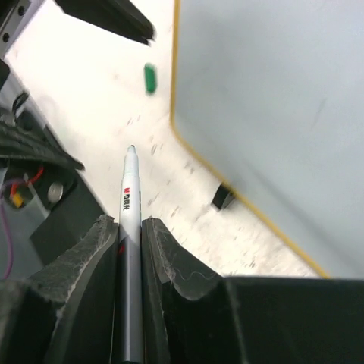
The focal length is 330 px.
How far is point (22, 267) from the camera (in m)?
0.518
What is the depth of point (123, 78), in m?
0.492
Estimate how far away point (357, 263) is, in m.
0.251
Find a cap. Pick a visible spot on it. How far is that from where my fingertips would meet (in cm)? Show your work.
Where the fingertips would meet: pixel (129, 221), depth ≈ 14.9 cm
Cap: pixel (150, 78), depth ≈ 45.8 cm
Forward = object depth − fingertip depth = 45.8 − 14.9 = 30.9 cm
Right of the fingertips ≈ 2.3 cm
Down from the fingertips ≈ -16.1 cm
Total distance = √(forward² + right² + down²) = √(30.9² + 2.3² + (-16.1)²) = 34.9 cm
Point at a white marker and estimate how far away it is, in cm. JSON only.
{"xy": [129, 190], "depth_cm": 16.3}
